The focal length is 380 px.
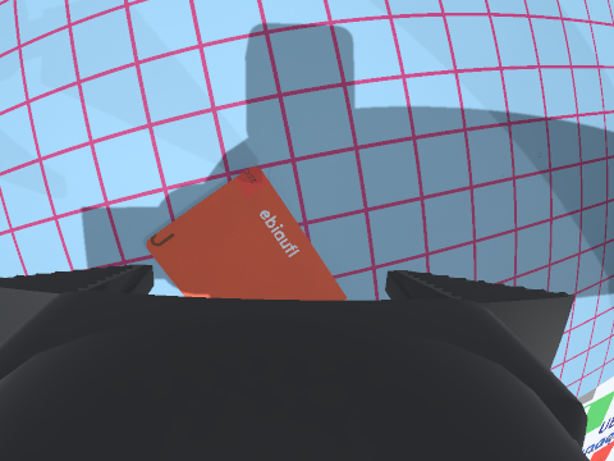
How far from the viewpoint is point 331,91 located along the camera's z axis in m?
0.136

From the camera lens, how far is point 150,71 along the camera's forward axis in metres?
0.124

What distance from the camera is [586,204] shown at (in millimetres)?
169

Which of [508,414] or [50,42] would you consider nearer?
[508,414]

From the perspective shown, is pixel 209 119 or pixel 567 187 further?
pixel 567 187

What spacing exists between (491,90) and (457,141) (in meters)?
0.030

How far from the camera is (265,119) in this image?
13.5cm

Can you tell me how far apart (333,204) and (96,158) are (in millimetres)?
93

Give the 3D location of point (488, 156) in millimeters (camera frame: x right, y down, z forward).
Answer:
(79, -32, 153)

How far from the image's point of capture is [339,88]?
136 mm

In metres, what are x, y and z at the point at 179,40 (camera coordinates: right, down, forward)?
(-0.045, -0.070, 0.123)

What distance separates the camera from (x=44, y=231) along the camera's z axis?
0.131 m

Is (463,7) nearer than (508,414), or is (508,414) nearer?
(508,414)

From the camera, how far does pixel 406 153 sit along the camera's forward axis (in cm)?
14.7

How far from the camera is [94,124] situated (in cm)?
12.5

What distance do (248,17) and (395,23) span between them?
0.057m

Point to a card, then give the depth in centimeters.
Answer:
(242,247), 14.5 centimeters

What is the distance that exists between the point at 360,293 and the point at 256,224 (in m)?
0.053
